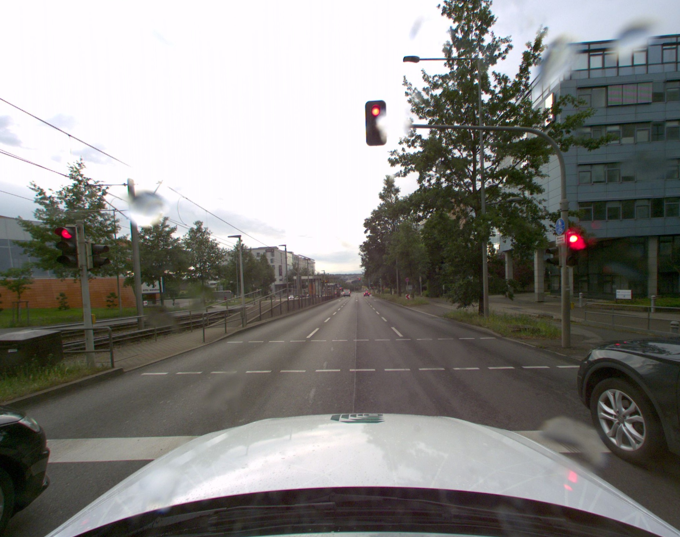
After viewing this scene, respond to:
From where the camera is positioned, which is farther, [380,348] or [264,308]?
[264,308]

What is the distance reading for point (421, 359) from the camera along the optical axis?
23.4 ft

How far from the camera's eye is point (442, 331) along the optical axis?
40.1 ft

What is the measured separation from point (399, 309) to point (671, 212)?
2982cm

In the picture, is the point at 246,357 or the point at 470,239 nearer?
the point at 246,357

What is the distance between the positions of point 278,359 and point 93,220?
31.0 metres

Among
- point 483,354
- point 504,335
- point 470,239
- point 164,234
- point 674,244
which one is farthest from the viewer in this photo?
point 164,234

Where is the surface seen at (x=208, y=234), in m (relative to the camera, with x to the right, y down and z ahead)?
(-21.74, -5.35, 54.53)

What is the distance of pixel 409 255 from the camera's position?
36.9m

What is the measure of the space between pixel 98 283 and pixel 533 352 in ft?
180

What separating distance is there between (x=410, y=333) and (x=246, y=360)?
6363 mm

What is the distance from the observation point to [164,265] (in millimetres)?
41441

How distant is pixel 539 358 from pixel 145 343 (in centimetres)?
1151

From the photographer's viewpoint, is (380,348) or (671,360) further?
(380,348)

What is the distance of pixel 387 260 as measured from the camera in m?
44.3

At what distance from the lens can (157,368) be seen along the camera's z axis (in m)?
7.01

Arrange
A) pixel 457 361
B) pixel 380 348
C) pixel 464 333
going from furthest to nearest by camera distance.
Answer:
pixel 464 333
pixel 380 348
pixel 457 361

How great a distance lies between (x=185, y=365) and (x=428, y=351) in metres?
5.82

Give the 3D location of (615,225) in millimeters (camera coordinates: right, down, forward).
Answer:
(25073, -3840, 28410)

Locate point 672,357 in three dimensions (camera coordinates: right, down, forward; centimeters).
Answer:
(257, 67, 232)

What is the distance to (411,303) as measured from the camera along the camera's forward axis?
34.2 metres

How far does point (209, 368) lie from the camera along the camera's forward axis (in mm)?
6786

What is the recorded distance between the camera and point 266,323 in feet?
55.0
